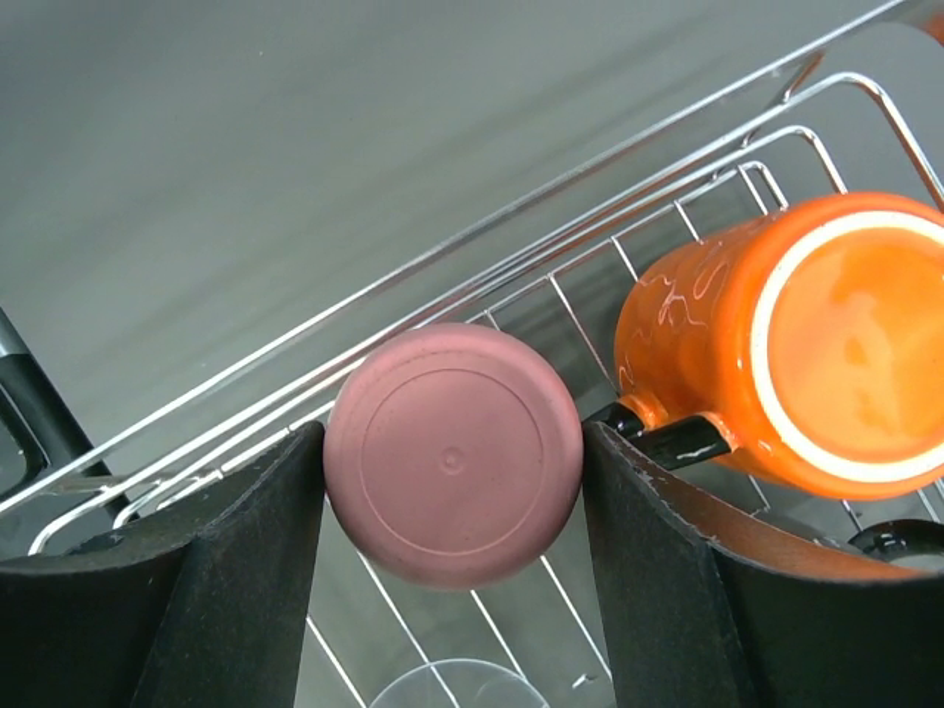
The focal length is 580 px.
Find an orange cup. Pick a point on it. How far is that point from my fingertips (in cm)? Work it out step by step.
Where the fingertips would meet: pixel (457, 437), depth ≈ 14.9 cm
Orange cup: pixel (788, 331), depth ≈ 14.7 cm
Ahead = object depth − fingertip depth = 14.7 − 14.9 = -0.2 cm
Right of the fingertips ≈ 8.5 cm
Down from the fingertips ≈ -2.7 cm
Straight-line distance = √(ahead² + right² + down²) = √((-0.2)² + 8.5² + (-2.7)²) = 8.9 cm
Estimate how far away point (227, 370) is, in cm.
24.3
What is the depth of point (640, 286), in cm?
22.1
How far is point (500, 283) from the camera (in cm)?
25.2
